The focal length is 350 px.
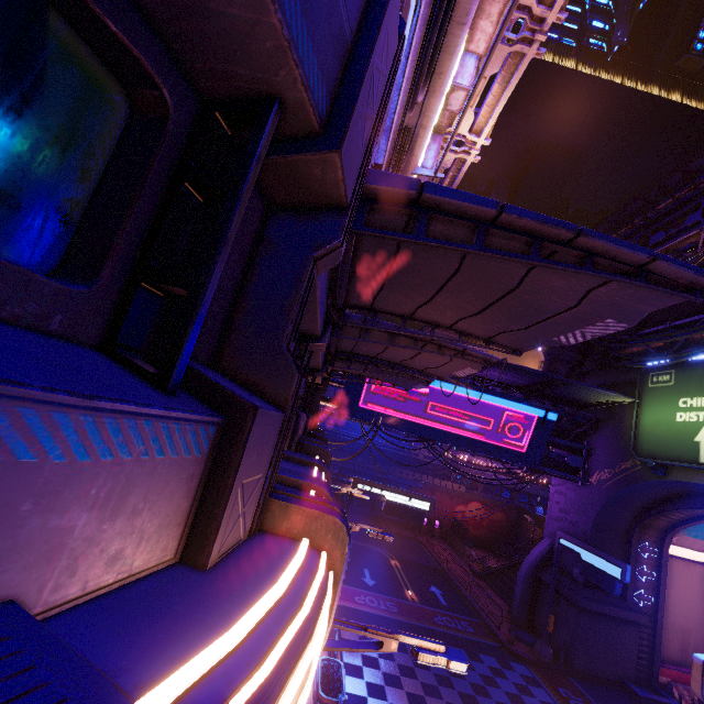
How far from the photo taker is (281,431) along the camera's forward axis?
2205 mm

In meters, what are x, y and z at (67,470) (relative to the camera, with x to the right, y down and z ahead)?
(-0.83, 0.34, 1.02)

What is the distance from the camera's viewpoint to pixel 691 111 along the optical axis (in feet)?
214

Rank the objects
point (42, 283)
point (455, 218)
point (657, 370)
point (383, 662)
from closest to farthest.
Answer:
point (42, 283)
point (455, 218)
point (383, 662)
point (657, 370)

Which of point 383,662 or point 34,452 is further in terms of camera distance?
point 383,662

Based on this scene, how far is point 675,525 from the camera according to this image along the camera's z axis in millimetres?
22266

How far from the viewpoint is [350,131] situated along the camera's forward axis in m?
2.10

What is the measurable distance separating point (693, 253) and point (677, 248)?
1.65 metres

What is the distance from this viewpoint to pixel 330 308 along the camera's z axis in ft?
22.5

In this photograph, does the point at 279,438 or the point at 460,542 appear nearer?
the point at 279,438

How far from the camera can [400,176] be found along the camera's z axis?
11.8ft

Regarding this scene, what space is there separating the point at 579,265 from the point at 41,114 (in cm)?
476

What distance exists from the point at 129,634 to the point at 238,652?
13.3 inches

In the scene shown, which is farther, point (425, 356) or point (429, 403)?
point (429, 403)

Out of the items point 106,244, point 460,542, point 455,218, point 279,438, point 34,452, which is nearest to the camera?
point 34,452

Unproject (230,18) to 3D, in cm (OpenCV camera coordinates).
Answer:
(-52, -142, 150)

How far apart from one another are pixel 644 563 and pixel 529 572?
6.92 metres

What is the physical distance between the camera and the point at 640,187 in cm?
7131

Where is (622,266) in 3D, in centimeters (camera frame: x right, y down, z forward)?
(297, -94, 388)

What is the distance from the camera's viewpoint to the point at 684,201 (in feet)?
137

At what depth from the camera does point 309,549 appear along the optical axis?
7.13 ft

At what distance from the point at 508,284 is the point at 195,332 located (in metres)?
4.56

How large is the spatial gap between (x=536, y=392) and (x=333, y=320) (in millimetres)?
20776
